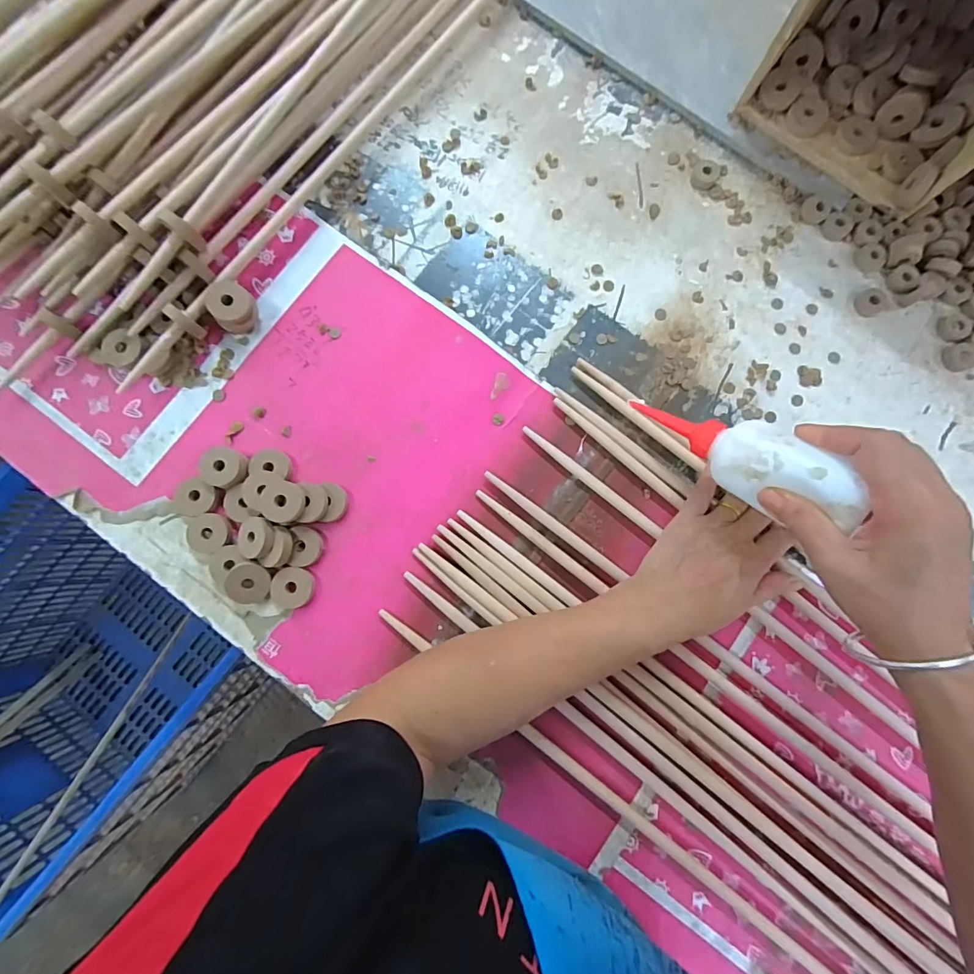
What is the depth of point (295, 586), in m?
0.386
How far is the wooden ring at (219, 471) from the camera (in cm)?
39.3
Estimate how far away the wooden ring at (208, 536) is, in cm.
39.3
